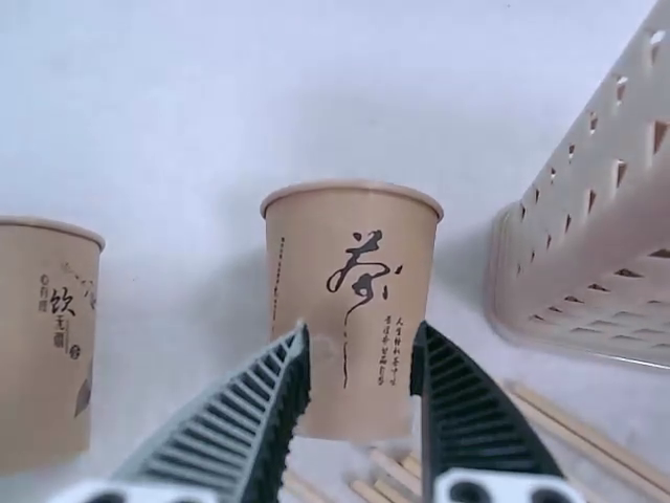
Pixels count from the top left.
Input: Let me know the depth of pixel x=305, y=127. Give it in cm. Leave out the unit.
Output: 25.7
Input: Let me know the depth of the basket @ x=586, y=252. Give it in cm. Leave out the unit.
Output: 13.5
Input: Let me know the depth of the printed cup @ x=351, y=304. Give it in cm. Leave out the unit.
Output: 15.4
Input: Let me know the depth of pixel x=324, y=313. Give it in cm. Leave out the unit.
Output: 15.5
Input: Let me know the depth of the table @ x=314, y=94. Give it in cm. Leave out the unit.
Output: 26.4
